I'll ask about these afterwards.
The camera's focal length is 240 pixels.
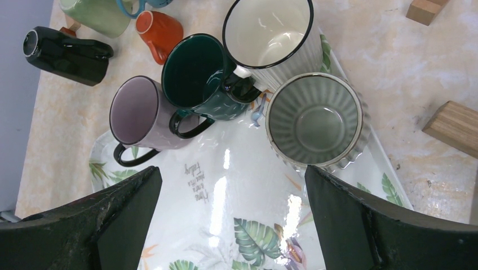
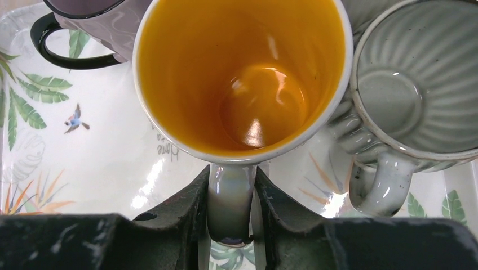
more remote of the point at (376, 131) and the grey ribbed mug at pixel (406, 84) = The grey ribbed mug at pixel (406, 84)
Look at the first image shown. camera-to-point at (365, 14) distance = 28.3 cm
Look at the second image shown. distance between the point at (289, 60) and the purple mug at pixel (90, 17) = 12.5 cm
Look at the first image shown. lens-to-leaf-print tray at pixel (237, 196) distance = 32.3 cm
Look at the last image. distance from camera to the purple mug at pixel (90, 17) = 14.9 cm
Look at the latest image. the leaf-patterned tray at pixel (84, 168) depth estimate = 24.2 cm
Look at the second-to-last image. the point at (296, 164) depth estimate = 22.1 cm
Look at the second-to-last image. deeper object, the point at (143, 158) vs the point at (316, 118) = The point at (143, 158)
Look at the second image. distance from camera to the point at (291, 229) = 5.3 cm
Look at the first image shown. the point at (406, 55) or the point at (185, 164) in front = The point at (406, 55)
